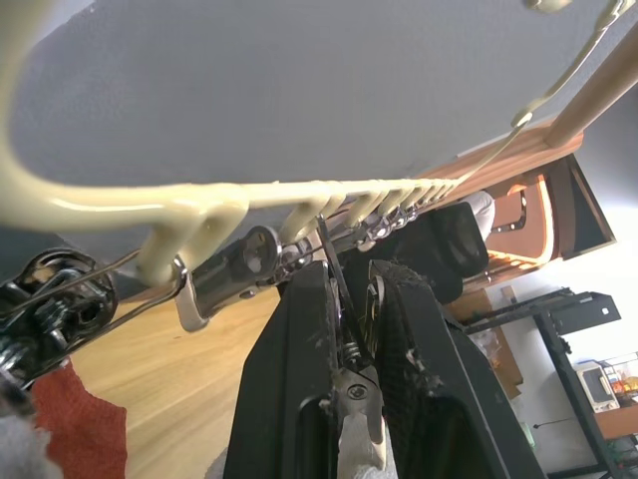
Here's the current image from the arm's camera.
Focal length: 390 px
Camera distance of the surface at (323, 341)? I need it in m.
0.066 meters
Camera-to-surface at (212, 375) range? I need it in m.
0.417 meters
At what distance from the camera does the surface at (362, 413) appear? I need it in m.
0.087 meters
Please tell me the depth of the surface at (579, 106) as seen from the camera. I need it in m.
0.370 meters
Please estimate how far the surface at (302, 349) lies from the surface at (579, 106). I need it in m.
0.426 meters
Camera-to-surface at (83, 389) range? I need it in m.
0.275 meters
